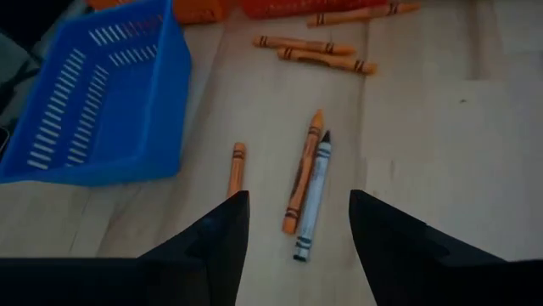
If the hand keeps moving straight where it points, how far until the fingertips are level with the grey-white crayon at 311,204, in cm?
5.9
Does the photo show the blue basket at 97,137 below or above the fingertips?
Above
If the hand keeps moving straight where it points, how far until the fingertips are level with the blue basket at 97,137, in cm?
14.4
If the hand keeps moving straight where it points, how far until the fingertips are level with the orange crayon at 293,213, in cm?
5.6
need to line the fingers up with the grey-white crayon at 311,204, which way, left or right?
right
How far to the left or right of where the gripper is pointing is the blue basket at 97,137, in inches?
6.8 left
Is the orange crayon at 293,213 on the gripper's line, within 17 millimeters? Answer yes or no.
No
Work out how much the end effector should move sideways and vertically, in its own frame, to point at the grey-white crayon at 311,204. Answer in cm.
1.4 right; 3.7 down
